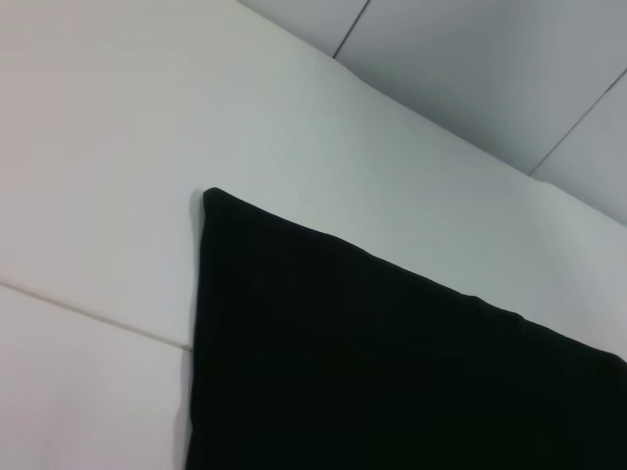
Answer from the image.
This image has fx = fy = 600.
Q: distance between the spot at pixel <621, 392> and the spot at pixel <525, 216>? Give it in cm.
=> Roughly 26.2 cm.
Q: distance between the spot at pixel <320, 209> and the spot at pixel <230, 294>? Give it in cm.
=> Roughly 15.3 cm.
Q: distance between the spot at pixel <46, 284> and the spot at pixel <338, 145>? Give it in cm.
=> Roughly 35.8 cm.
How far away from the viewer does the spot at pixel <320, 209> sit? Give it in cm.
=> Roughly 48.2 cm.
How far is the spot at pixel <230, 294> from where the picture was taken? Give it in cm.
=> Roughly 35.1 cm.
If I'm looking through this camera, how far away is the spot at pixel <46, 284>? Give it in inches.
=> Roughly 11.5 in.
